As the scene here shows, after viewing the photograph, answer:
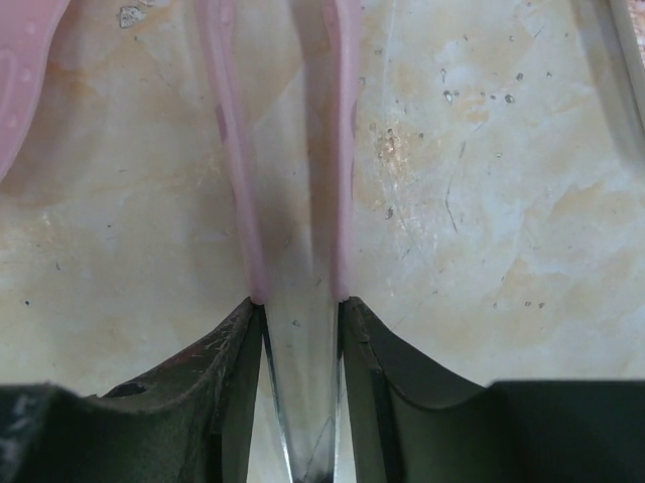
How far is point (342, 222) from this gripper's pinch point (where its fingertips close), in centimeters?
3.1

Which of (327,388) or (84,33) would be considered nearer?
(84,33)

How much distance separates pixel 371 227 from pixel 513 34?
0.255 ft

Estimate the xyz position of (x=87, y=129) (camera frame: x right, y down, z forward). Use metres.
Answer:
(-0.073, -0.035, 0.134)

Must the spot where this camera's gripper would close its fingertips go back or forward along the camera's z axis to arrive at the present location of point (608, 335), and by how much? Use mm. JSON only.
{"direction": "forward", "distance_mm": 21}

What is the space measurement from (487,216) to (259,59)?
0.093m

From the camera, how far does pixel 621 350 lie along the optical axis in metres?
0.172

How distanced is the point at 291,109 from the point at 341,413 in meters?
0.112

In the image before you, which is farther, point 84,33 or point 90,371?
point 90,371

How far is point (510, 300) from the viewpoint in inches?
6.38

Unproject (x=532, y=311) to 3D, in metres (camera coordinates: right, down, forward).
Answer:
(0.079, 0.026, 0.164)

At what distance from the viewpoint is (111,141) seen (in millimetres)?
136

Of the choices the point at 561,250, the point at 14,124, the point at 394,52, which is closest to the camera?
the point at 14,124

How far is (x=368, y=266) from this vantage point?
6.04 inches

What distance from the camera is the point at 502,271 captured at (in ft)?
0.522

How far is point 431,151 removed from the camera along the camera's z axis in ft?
0.483

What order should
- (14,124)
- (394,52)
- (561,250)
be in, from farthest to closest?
(561,250)
(394,52)
(14,124)

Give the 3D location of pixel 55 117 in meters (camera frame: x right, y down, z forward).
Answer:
(-0.082, -0.038, 0.132)

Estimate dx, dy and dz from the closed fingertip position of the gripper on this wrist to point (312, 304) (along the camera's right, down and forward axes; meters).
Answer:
(0.003, 0.001, 0.006)

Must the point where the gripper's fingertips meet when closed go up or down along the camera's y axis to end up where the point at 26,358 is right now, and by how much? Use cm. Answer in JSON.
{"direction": "down", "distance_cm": 1.9}

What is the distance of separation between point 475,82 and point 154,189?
111mm

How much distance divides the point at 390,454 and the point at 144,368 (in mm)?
116

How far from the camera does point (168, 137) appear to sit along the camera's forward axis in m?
0.137

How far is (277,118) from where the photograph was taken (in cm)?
14.0

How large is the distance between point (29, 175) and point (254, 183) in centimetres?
7.1

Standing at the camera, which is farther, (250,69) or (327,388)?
(327,388)

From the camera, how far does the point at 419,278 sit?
156 millimetres
